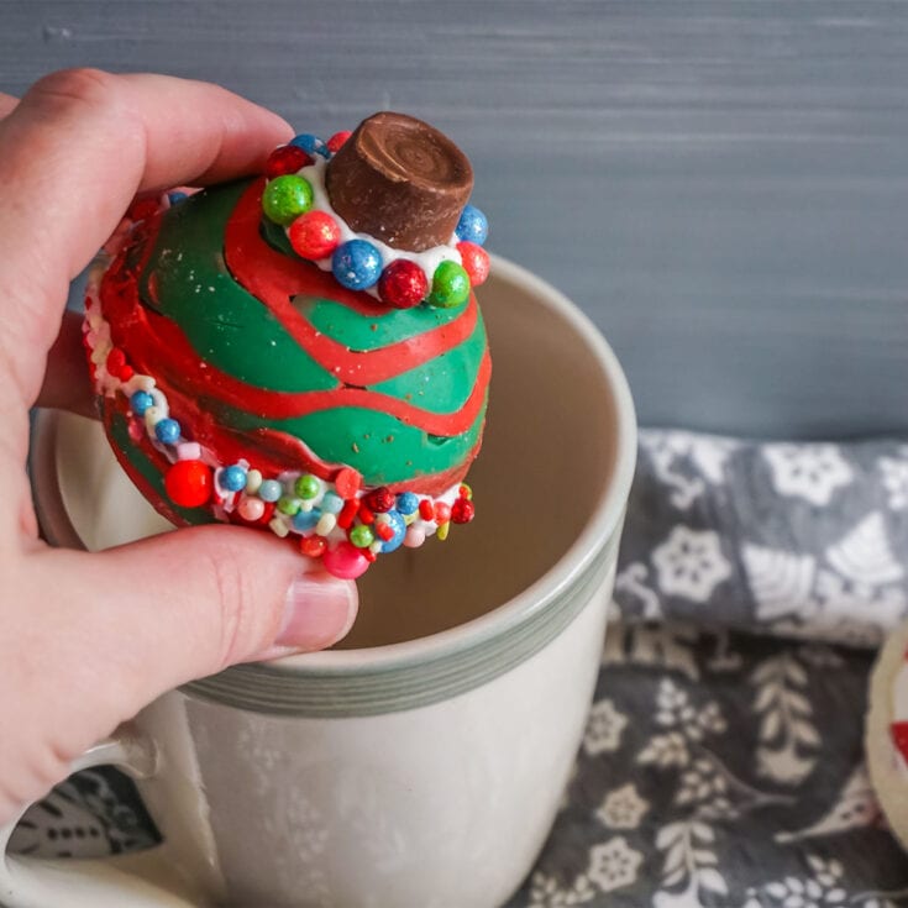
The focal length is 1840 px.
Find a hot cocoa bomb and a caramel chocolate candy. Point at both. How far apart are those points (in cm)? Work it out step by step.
Hot cocoa bomb: at (303, 346), depth ≈ 25.9 cm
Caramel chocolate candy: at (400, 182), depth ≈ 25.2 cm
Gap in the image plane ≈ 2.6 cm
Depth gap = 25.9 - 25.2 = 0.7 cm
Total distance = √(gap in the image plane² + depth gap²) = √(2.6² + 0.7²) = 2.7 cm
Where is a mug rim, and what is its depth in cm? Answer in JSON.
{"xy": [488, 620], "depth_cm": 27.2}
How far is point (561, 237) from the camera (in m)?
0.38
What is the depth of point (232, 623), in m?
0.26
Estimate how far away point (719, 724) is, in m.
0.39
